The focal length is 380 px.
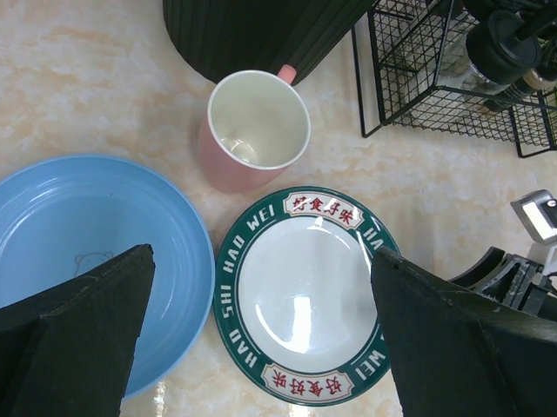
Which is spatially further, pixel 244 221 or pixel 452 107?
pixel 452 107

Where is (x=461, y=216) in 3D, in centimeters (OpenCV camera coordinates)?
(21.9, 1.0, 46.1)

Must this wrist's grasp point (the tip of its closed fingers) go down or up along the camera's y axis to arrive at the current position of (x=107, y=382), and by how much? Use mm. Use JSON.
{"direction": "down", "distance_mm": 30}

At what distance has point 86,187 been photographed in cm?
31.6

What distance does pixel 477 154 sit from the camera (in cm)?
49.6

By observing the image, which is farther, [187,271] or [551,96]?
[551,96]

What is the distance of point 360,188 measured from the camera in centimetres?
42.2

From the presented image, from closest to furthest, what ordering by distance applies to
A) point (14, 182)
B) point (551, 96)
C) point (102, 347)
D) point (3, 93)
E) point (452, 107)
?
point (102, 347), point (14, 182), point (3, 93), point (452, 107), point (551, 96)

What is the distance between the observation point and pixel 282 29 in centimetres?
29.9

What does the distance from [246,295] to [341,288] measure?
0.100 metres

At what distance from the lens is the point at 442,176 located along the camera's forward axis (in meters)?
0.466

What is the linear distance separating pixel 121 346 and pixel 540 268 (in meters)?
0.313

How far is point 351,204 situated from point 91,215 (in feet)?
0.808

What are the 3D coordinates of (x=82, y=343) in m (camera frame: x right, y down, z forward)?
(-0.048, 0.033, 0.088)

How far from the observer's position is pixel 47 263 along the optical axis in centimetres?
29.6

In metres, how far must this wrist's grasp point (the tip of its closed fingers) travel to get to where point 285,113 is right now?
0.194

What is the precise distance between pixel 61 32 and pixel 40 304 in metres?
0.361

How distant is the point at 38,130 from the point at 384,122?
333mm

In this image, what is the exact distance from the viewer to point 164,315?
313 millimetres

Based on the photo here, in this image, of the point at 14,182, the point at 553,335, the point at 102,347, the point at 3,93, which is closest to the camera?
the point at 553,335

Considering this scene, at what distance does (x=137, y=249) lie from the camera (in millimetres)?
133

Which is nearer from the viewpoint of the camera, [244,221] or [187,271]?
[187,271]

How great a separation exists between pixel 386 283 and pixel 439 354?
1.56 inches

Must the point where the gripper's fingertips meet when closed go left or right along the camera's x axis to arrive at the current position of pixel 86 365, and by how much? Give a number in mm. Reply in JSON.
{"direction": "left", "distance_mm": 40}

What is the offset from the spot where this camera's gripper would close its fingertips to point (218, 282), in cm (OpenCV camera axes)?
(-4.4, 4.5, 17.6)

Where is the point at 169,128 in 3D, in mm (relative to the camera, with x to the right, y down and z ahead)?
(-107, -79, 363)

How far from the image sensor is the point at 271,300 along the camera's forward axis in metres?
0.358
